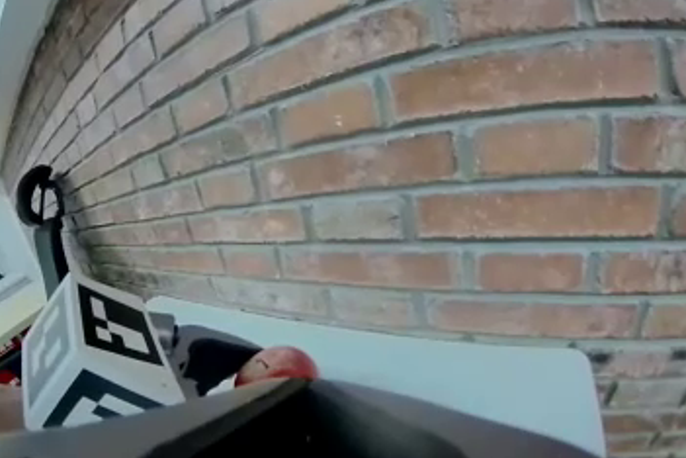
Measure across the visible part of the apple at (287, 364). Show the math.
True span ≈ 6.3 cm
Endpoints: (241, 368), (314, 362)
Span in the image = √((314 - 241)² + (368 - 362)²) = 73 px
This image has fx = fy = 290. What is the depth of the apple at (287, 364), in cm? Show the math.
Depth = focal length · true span / span in the image = 290 · 6.3 / 73 = 25.0 cm
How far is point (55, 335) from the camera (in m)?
0.118
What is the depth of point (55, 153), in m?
0.654
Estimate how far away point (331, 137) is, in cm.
28.8
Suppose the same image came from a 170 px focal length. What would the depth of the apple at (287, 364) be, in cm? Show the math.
Depth = focal length · true span / span in the image = 170 · 6.3 / 73 = 14.7 cm
